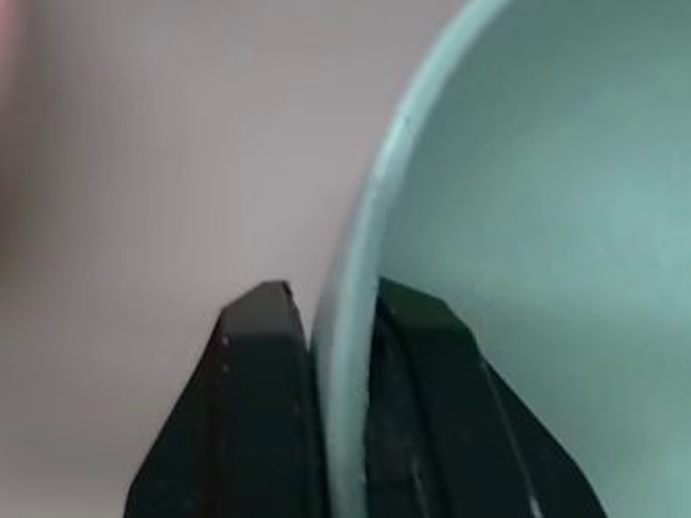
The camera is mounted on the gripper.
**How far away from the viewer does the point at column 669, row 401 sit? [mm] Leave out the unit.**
134

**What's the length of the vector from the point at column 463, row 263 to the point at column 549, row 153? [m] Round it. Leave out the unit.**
0.02

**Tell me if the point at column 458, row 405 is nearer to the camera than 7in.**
yes

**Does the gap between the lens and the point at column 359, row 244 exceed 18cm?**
no

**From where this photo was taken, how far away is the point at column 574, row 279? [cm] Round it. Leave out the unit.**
13

